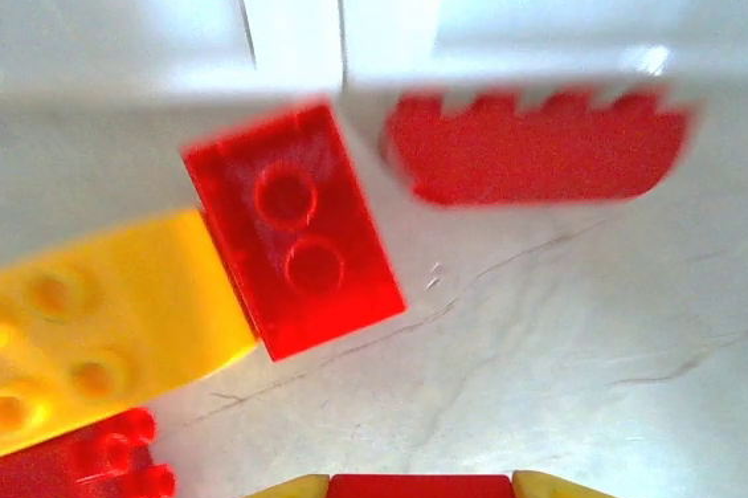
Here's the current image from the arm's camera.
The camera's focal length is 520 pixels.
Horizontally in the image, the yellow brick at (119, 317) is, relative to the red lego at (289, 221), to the left.
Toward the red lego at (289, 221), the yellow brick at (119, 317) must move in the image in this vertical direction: up.
